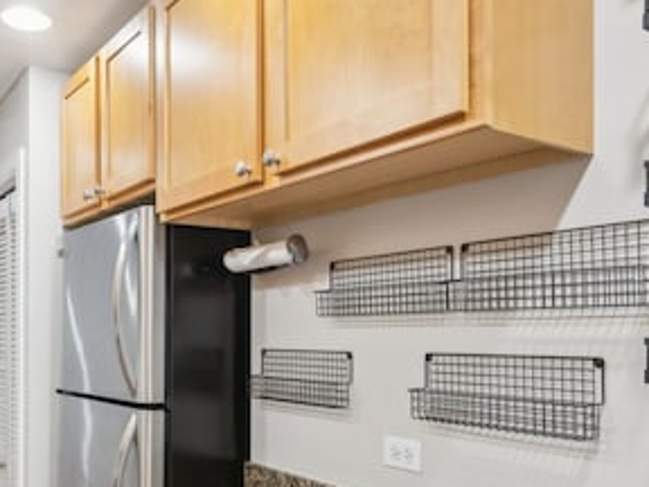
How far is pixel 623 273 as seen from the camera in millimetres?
1303

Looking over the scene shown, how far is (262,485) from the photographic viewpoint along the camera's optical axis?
2.04m

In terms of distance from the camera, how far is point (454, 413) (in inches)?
60.7

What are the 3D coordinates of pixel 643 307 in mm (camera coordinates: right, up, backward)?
(570, -122, -1271)

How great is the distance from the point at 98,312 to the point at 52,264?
639 millimetres

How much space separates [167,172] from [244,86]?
41cm

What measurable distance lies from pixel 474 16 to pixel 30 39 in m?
1.99

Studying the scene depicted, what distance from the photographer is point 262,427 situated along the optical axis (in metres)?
2.10

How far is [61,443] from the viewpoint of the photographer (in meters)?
2.36

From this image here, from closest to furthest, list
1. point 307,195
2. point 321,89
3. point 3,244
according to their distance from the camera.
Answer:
point 321,89 → point 307,195 → point 3,244

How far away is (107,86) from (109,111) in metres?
0.09

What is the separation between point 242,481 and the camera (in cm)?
210

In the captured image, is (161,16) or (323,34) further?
(161,16)

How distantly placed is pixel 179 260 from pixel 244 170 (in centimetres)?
52

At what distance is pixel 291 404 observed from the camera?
2.00 m

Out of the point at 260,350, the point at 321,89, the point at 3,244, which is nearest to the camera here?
the point at 321,89

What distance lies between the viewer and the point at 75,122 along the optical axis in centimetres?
258

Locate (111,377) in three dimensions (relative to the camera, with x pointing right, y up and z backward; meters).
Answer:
(-0.69, -0.43, -2.08)

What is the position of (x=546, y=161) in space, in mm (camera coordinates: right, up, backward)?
(441, 158, -1441)

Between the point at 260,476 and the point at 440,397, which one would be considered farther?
the point at 260,476

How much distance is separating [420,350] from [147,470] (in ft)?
2.93

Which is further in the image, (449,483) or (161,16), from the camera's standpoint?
(161,16)

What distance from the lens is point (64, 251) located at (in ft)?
8.26
